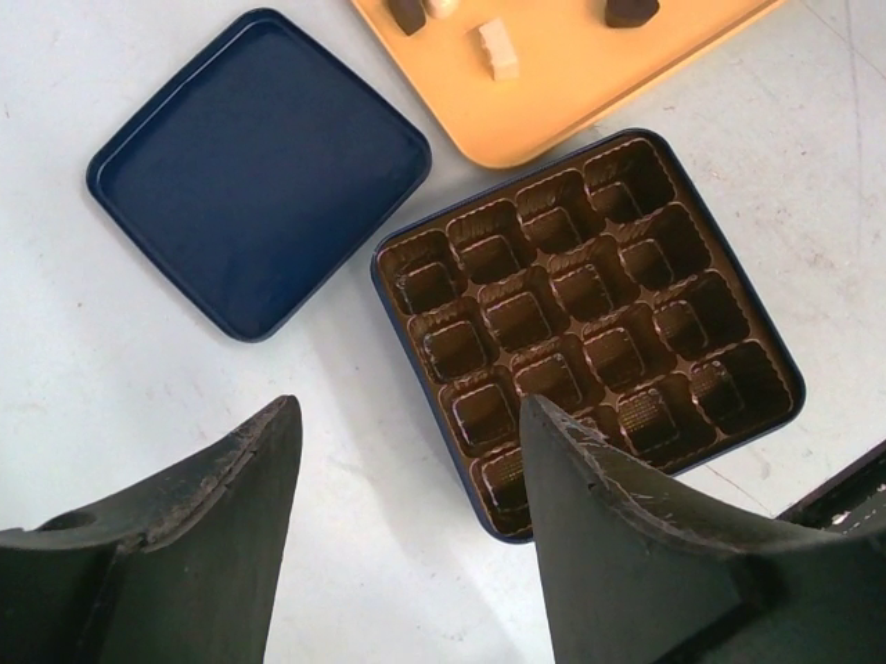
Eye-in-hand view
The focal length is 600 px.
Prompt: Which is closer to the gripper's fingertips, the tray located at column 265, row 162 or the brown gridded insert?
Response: the brown gridded insert

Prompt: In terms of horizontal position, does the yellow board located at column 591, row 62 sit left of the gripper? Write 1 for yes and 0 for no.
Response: 0

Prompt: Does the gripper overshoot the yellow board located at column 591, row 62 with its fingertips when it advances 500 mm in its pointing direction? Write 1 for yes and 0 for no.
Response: 1

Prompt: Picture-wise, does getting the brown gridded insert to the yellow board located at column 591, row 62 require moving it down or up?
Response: up

